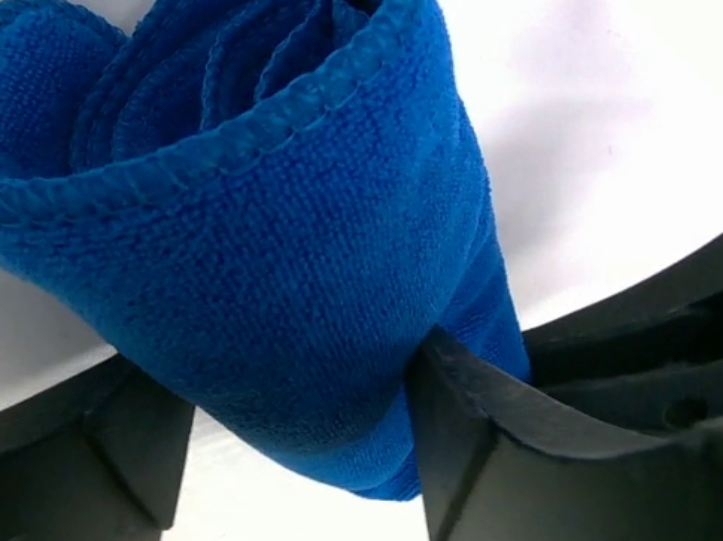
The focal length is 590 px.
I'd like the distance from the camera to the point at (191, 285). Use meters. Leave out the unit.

0.081

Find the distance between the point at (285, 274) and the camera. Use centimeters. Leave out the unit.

8.6

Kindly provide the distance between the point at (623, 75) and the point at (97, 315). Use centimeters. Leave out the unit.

23.7

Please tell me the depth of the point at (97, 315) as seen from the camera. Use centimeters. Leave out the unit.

8.4

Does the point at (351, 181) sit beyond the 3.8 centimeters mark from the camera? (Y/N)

Y

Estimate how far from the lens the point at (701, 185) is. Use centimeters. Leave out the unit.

35.1

